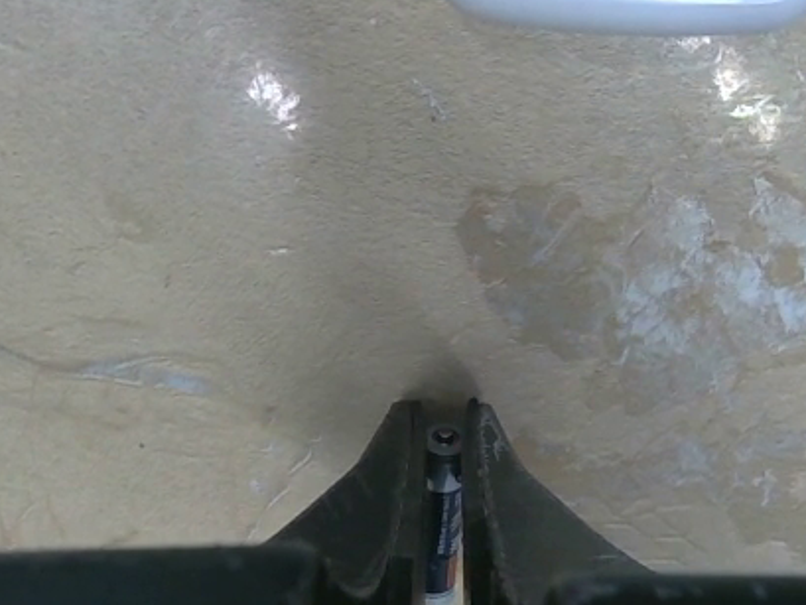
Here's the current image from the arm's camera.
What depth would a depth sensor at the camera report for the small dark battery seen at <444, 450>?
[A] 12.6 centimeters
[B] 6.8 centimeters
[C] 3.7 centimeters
A
